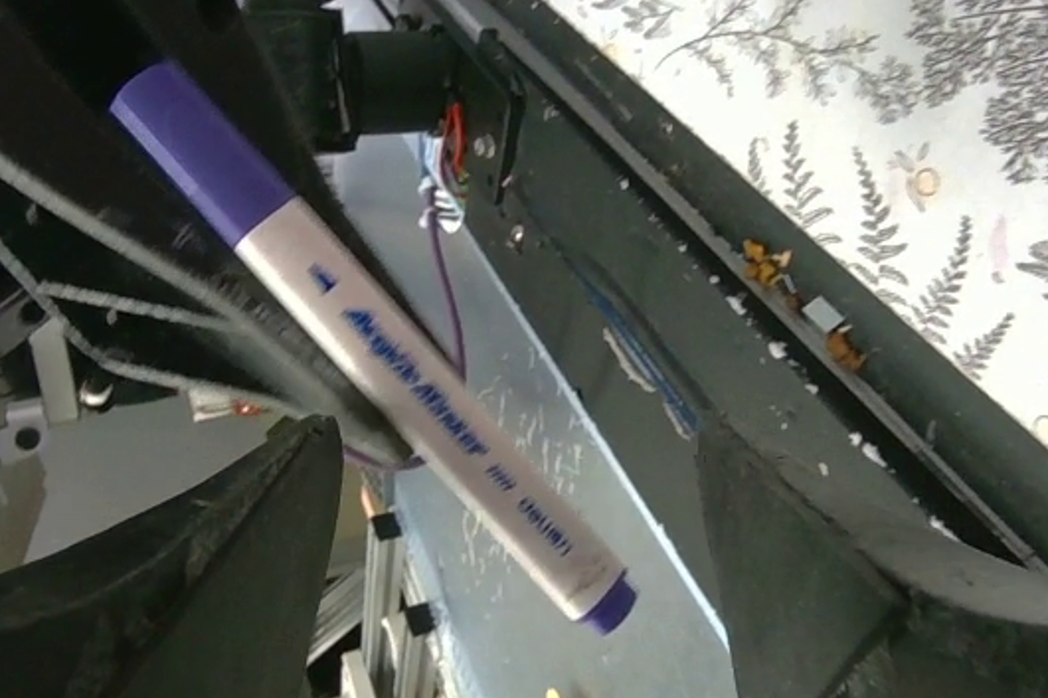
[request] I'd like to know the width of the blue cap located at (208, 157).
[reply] 0.013 m.
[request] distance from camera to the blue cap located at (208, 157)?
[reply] 0.137 m.
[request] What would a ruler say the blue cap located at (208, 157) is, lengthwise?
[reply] 0.030 m.
